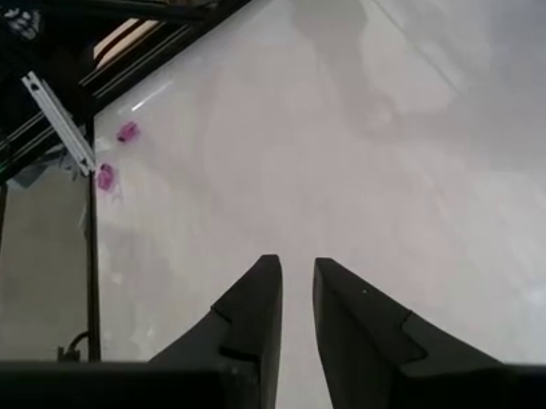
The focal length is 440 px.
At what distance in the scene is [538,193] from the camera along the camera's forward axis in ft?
0.96

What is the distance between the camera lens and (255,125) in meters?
0.45

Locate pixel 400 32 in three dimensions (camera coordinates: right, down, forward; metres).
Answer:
(0.120, -0.163, 0.411)

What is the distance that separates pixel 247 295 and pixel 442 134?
0.31 m

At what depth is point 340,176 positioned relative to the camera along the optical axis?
0.38 metres

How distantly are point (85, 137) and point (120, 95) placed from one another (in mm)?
79

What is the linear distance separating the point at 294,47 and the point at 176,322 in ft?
1.03

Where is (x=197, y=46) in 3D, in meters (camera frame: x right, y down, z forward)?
(-0.100, -0.210, 0.567)

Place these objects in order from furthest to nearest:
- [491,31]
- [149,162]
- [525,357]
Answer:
1. [149,162]
2. [491,31]
3. [525,357]

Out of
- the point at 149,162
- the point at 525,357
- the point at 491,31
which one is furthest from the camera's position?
the point at 149,162

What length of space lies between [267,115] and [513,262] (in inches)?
10.49

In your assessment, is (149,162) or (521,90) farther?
(149,162)

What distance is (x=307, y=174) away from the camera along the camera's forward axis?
39.5 cm

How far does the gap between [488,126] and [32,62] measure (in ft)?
1.76

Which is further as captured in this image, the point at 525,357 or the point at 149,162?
the point at 149,162

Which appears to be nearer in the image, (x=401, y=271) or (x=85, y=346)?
(x=401, y=271)

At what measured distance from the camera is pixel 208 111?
501 millimetres

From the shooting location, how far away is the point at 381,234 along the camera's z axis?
33.8cm

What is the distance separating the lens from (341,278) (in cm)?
9.0

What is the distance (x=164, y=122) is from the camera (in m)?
0.53

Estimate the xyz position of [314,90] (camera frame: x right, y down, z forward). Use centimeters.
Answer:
(4.1, -11.4, 43.4)

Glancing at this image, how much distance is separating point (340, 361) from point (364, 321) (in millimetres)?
15

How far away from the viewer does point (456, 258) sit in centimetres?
30.2
